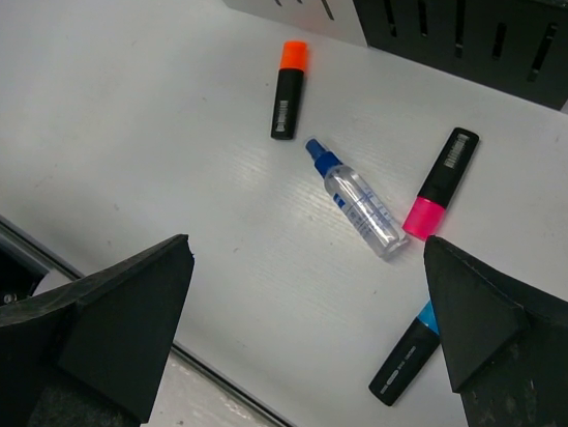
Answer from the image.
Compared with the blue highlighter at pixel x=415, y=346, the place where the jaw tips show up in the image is higher.
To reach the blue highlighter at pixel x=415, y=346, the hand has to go right.
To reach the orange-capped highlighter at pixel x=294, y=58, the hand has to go left.
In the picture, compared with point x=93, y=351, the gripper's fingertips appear higher.
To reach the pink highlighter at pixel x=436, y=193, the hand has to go right.
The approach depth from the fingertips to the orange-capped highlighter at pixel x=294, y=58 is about 29.6 centimetres.
